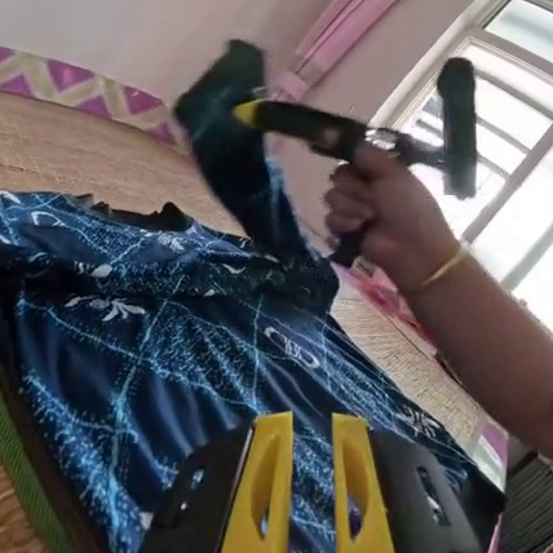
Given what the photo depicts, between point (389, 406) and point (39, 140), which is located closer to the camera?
point (389, 406)

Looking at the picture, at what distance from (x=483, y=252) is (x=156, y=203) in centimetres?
146.6

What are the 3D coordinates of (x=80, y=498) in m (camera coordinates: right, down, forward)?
(-0.104, 0.101, 0.146)

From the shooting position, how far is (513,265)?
1526 mm

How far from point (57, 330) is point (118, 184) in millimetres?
581

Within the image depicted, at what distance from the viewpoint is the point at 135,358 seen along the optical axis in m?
0.290

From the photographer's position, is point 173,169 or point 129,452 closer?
point 129,452

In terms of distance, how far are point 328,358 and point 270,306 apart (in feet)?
0.389

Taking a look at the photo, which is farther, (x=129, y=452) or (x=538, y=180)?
(x=538, y=180)

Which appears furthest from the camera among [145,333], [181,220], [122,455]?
[181,220]

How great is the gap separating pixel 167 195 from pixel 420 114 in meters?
1.623

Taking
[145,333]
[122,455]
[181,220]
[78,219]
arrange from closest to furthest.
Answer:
[122,455] < [145,333] < [78,219] < [181,220]

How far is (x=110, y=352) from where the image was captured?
0.285m

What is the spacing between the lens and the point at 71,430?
18.1cm

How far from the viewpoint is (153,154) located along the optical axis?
1.372m

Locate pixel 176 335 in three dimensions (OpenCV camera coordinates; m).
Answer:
(-0.098, 0.053, 0.350)

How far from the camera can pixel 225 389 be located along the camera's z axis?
1.048 feet

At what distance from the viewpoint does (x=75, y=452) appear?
0.164 m

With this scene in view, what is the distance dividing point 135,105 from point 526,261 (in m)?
2.036

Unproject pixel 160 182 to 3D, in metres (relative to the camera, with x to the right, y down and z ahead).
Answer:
(-0.307, -0.265, 0.987)

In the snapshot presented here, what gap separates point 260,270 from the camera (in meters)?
0.549

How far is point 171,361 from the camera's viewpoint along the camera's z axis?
0.315 meters

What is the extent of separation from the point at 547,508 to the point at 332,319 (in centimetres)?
129.5
